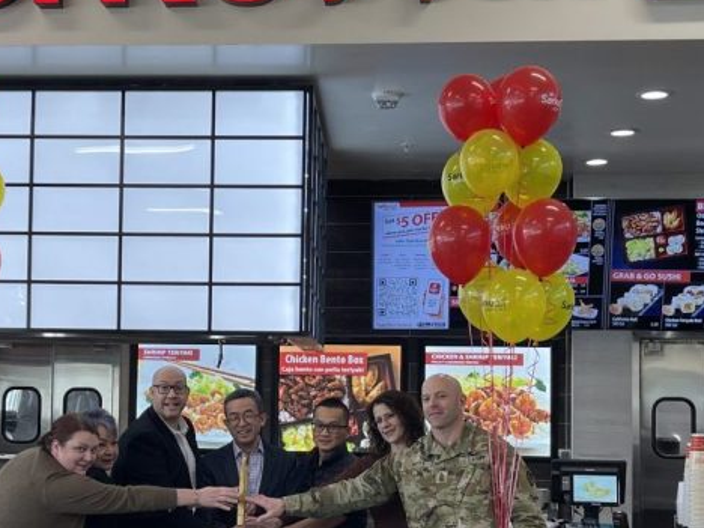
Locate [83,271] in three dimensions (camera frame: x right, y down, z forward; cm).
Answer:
(-132, 4, 603)

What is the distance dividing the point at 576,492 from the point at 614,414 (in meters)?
1.97

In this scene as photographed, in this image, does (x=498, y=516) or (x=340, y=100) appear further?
(x=340, y=100)

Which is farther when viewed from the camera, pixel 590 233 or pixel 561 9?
pixel 590 233

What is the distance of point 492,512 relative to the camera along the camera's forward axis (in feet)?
15.5

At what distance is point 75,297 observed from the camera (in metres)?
6.02

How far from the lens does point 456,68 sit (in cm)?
577

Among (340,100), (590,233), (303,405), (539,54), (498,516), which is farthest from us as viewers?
(303,405)

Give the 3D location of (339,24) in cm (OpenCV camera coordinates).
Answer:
(-6, -103, 535)

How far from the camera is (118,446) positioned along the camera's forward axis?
523cm

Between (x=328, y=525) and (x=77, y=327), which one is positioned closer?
(x=328, y=525)

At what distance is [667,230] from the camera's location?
27.6 feet

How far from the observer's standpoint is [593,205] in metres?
8.51

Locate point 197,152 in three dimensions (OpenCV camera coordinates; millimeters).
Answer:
(-755, -545, 6049)

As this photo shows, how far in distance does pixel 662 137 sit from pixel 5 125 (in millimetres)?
4102

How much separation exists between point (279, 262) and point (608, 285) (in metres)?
3.29

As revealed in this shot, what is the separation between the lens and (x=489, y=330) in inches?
194

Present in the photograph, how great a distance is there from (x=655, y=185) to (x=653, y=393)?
1.57 m

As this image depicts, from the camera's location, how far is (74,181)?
19.9 feet

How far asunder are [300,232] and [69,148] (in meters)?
1.21

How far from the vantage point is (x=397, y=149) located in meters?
8.39

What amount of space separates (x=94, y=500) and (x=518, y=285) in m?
1.79

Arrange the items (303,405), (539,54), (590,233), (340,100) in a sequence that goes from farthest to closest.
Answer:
(303,405) > (590,233) > (340,100) > (539,54)
